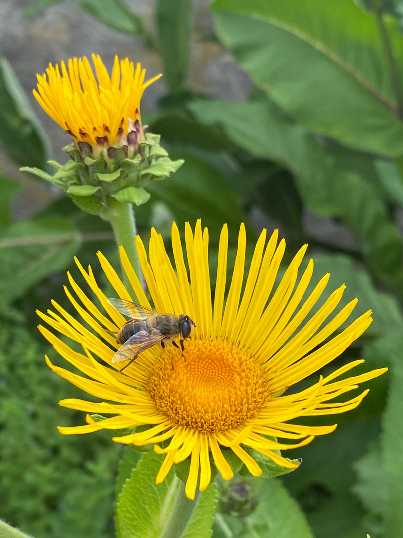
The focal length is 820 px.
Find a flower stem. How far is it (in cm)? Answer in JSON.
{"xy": [124, 230], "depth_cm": 17.9}
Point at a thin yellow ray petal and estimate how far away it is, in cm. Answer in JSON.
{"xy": [235, 285], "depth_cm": 18.2}
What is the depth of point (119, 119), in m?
0.17
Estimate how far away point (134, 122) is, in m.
0.18
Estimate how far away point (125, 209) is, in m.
0.18
